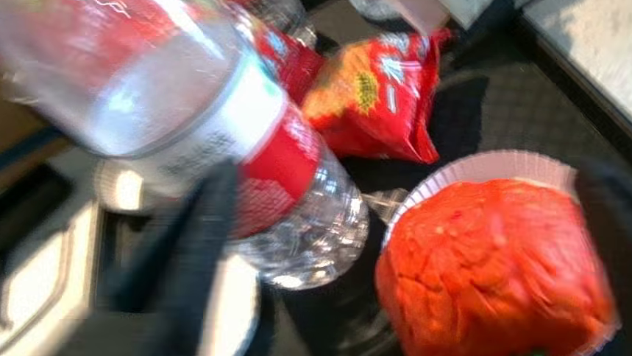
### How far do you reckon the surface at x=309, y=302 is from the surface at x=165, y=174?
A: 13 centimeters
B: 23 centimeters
A

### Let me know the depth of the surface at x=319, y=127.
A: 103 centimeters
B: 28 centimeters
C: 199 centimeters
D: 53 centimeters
B

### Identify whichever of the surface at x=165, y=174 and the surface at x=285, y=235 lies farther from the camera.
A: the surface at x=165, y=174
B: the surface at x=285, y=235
B

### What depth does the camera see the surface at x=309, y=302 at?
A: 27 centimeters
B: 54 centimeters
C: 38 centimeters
A

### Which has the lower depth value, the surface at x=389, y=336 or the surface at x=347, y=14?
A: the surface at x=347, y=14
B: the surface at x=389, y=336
B

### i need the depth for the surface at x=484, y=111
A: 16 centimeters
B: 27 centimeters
B

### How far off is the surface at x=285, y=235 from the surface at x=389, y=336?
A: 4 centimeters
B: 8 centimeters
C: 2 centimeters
B

